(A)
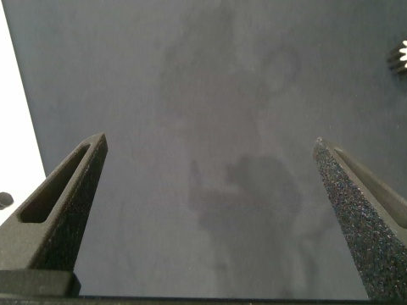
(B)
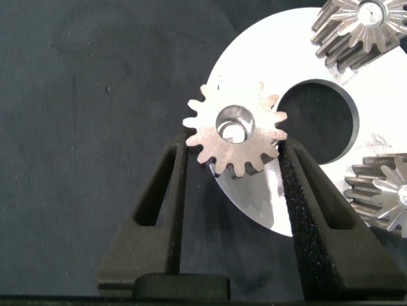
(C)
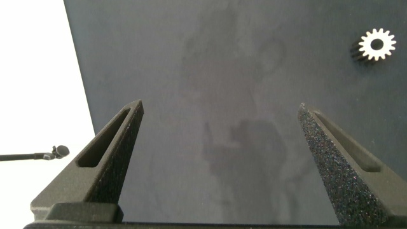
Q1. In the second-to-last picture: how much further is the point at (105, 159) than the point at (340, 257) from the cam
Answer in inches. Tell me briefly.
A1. It's 3.8in farther away.

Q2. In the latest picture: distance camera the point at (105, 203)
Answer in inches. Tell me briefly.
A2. Its depth is about 2.5in.

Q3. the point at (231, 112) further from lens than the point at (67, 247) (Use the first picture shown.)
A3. yes

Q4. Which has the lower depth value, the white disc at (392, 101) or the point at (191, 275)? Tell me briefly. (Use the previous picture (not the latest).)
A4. The point at (191, 275) is closest.

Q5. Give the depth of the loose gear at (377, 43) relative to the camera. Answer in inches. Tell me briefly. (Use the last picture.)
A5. About 10.8in from the camera.

